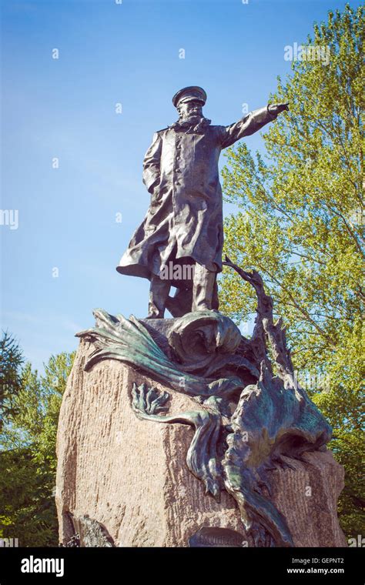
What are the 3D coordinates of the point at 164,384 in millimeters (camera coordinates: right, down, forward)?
(-135, 685, 5750)

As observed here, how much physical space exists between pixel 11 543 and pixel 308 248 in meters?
7.64

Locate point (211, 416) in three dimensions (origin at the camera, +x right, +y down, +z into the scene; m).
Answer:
(0.20, 0.85, 5.29)

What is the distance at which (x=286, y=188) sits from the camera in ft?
49.9

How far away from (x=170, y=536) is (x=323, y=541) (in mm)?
1266

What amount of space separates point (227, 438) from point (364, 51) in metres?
12.0

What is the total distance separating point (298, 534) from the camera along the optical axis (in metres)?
5.27

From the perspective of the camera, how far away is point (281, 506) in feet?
17.3

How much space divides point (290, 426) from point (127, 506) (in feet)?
4.32

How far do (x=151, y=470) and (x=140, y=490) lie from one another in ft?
0.62

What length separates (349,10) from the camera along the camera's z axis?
15.5m

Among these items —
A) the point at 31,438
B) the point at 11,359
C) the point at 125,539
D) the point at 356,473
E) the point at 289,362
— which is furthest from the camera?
the point at 31,438

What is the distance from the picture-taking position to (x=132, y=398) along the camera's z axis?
568 centimetres

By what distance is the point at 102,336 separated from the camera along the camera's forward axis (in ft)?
20.3

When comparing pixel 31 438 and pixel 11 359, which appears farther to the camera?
pixel 31 438

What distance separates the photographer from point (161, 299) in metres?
6.84

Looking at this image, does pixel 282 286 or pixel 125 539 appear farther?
pixel 282 286

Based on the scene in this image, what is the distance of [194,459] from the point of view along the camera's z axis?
5.07 m

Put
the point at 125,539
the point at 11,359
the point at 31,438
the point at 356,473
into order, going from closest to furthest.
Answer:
the point at 125,539
the point at 356,473
the point at 11,359
the point at 31,438

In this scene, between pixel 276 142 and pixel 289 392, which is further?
pixel 276 142

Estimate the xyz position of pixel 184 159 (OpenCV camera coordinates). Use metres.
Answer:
(0.02, -1.17, 6.81)

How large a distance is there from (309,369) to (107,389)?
909cm

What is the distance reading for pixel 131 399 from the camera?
568cm
